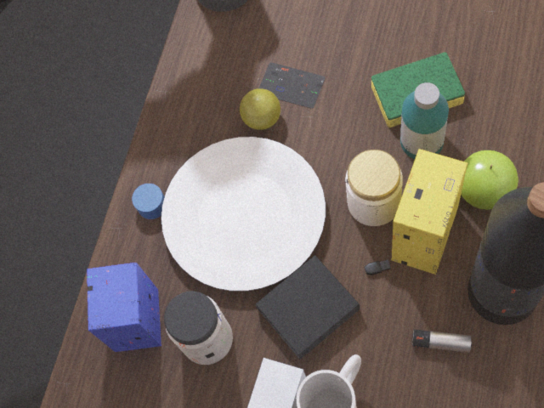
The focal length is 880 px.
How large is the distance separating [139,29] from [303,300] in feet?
3.75

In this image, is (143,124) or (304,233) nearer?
(304,233)

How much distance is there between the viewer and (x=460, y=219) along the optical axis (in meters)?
1.16

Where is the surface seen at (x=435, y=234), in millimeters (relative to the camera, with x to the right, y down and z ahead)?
(186, 34, 1003)

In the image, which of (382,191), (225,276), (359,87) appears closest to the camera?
(382,191)

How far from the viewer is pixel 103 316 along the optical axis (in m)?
1.04

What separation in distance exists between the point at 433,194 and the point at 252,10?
0.46m

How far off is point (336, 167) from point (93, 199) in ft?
2.79

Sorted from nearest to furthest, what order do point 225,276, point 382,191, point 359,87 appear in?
point 382,191, point 225,276, point 359,87

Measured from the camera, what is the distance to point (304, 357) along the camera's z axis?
111.0cm

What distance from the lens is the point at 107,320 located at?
1036 millimetres

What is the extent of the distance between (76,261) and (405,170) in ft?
2.98

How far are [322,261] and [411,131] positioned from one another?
8.05 inches

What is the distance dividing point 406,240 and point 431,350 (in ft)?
0.49

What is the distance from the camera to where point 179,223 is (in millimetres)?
1184

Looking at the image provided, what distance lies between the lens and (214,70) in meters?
1.28

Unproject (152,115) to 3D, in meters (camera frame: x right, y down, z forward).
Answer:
(-0.172, -0.128, 1.267)

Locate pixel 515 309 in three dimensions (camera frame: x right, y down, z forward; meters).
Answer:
(0.285, 0.124, 1.032)

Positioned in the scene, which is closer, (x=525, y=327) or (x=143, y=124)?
(x=525, y=327)

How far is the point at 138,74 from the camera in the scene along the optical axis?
201.6 centimetres

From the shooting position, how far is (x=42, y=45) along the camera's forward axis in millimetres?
2076

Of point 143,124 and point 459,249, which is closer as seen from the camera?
point 459,249

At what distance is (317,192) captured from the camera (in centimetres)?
117.1
